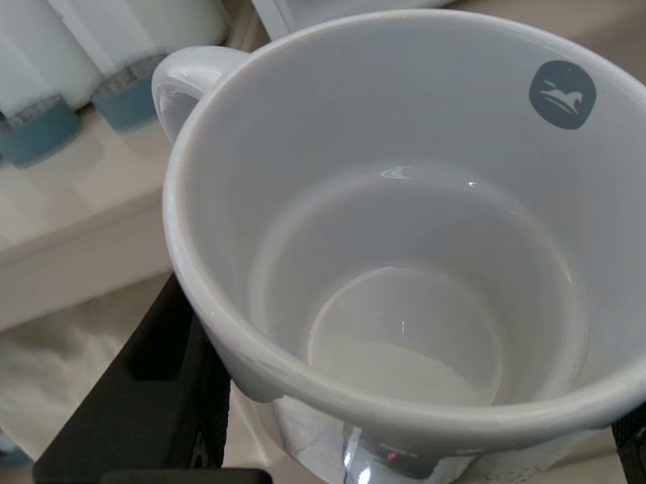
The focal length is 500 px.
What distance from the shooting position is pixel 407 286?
0.14 metres

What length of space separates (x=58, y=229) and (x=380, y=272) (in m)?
0.50

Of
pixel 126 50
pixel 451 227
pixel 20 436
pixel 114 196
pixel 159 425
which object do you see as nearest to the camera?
pixel 159 425

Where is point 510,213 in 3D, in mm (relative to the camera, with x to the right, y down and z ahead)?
(49, -8, 128)

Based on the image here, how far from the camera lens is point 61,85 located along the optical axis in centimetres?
80.8

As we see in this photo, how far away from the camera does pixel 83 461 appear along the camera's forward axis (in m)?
0.07

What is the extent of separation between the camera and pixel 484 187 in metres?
0.13

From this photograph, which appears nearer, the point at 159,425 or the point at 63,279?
the point at 159,425

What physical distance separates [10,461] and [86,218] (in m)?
0.78

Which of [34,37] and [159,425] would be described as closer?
[159,425]

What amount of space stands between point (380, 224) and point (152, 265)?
501 millimetres

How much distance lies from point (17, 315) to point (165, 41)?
0.41 m

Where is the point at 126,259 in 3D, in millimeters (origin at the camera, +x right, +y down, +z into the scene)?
(-219, 20, 589)

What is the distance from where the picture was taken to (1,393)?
3.183 ft

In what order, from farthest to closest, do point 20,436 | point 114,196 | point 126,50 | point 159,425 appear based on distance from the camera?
point 20,436, point 126,50, point 114,196, point 159,425

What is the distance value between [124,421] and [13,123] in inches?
32.60

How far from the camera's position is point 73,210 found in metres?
0.57

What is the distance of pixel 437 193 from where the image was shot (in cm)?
13.6

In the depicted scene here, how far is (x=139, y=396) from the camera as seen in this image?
0.251ft

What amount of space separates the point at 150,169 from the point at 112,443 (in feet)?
1.73

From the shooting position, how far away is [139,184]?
1.776 ft

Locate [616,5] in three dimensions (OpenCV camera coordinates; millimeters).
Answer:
(257, -208, 423)

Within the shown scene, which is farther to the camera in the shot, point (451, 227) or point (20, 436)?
point (20, 436)
